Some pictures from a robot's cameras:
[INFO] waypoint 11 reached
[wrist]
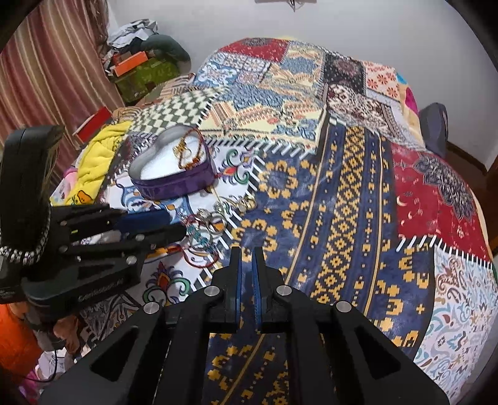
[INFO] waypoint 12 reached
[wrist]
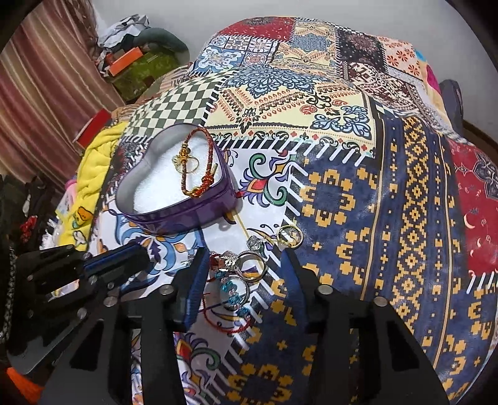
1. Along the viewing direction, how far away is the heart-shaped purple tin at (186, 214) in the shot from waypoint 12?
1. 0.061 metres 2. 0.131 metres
2.
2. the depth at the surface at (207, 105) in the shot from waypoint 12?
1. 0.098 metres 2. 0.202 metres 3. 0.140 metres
2.
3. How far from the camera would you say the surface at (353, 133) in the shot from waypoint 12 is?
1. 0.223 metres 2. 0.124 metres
2.
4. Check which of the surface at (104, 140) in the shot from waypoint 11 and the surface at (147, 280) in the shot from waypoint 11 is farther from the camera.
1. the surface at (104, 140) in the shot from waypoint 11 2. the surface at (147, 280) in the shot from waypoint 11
1.
